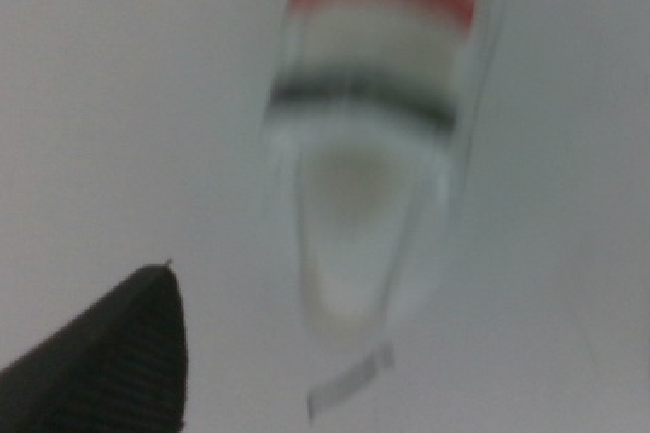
Relative to the claw's center line in the wrist camera, how far up or down is the shoe at pixel (376,92)? Use a full sentence.

The TCP, moving up or down in the tool frame to center on the shoe at pixel (376,92), needs to go 1.2 centimetres up.

what sideways move puts the gripper in line with the shoe at pixel (376,92)? Use a full sentence.

To be in line with the shoe at pixel (376,92), the fingertips should slide 0.8 centimetres to the left.

fingertips to the shoe at pixel (376,92), forward component along the approach axis only? Use a full sentence.

The approach depth from the fingertips to the shoe at pixel (376,92) is about 6.9 centimetres.

